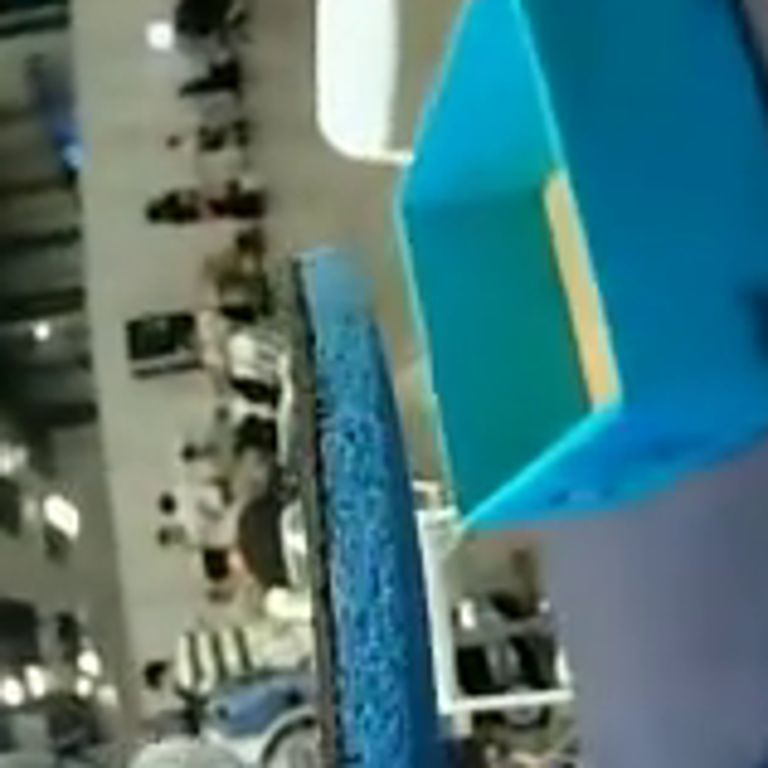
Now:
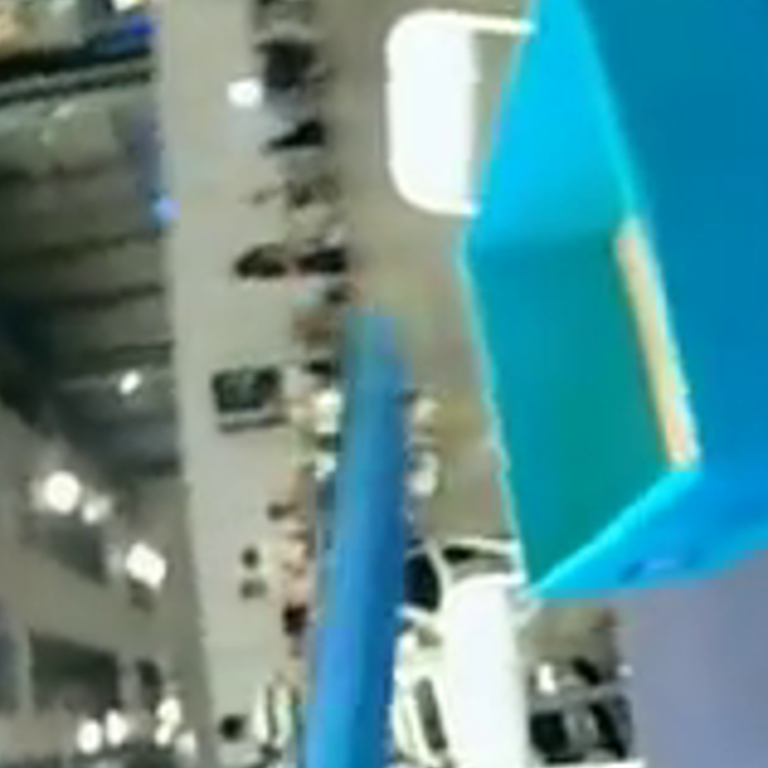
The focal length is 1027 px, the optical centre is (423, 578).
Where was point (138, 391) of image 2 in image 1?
[51, 339]
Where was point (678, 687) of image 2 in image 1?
[595, 619]
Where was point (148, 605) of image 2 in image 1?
[64, 555]
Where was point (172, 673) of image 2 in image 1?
[90, 623]
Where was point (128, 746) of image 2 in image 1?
[50, 699]
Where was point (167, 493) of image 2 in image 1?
[82, 441]
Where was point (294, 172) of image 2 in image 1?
[208, 116]
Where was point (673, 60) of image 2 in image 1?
[601, 38]
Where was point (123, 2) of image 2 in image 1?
out of view
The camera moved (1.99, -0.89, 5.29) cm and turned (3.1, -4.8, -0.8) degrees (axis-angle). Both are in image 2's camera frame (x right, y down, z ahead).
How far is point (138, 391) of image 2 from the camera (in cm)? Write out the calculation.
Match in image 1: (51, 339)
Lens distortion: too large to triangulate
Depth ≈ 745.2 cm
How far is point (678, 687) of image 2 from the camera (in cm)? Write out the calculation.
Match in image 1: (595, 619)
Lens distortion: small
With the camera's turn undone = (595, 619) rotated by (-3.1, 4.8, 0.8) degrees = (685, 679)
Shift in y = 679 − 687 = -8 px, too small to triangulate
Depth ≈ 87.3 cm
